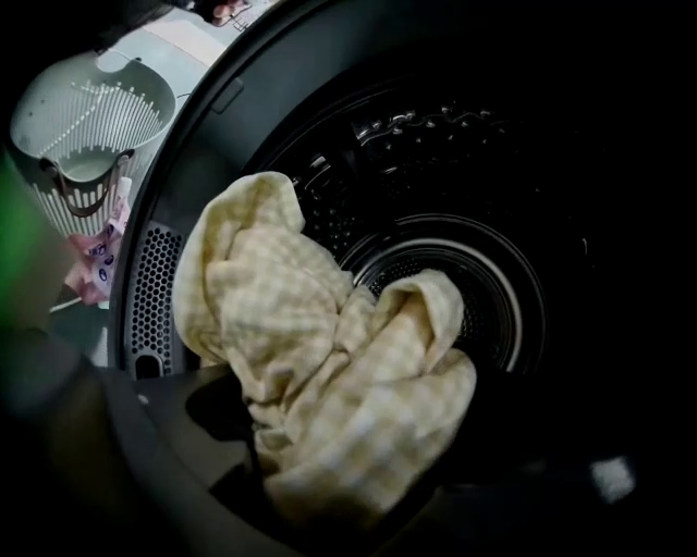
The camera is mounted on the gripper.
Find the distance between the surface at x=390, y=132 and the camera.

20.7 cm

